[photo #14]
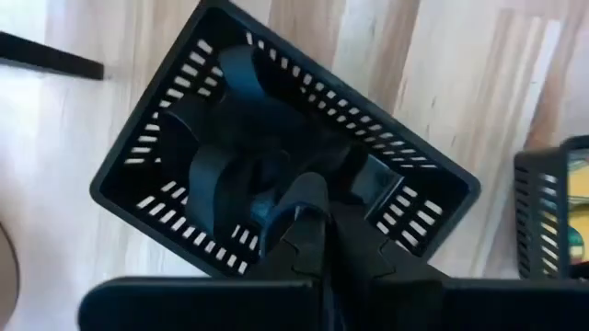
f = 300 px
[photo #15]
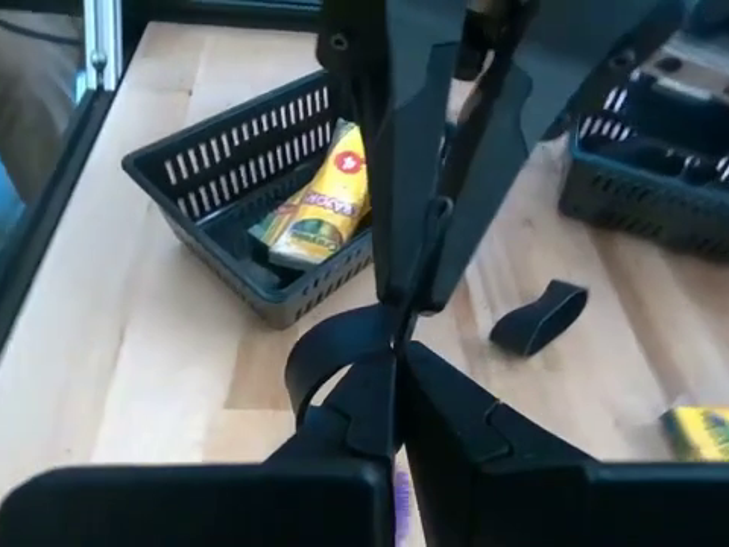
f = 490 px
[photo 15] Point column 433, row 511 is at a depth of 7.8 cm.
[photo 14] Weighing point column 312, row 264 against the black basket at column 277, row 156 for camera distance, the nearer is point column 312, row 264.
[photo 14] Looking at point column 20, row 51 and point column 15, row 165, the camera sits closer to point column 20, row 51.
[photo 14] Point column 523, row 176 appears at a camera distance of 17.5 cm.
